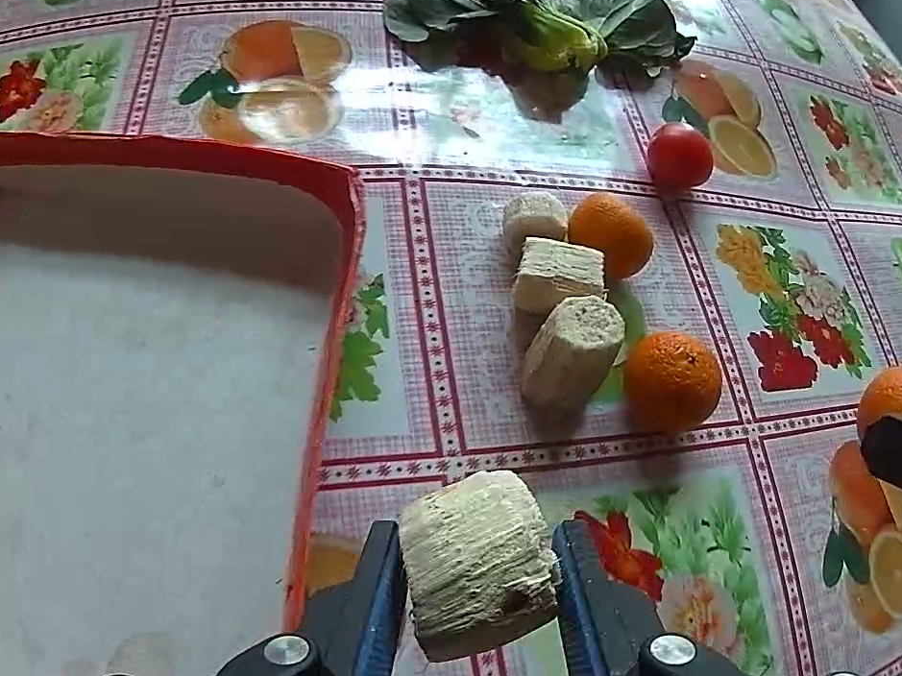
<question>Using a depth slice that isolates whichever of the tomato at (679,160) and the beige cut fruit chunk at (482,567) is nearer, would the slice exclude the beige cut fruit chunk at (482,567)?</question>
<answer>no</answer>
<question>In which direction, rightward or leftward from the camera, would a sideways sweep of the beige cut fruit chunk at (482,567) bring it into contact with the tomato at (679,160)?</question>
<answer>rightward</answer>
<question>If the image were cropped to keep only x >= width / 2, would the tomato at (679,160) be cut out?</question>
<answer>no</answer>
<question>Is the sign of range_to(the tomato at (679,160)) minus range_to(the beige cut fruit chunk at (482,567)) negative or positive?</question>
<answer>positive</answer>
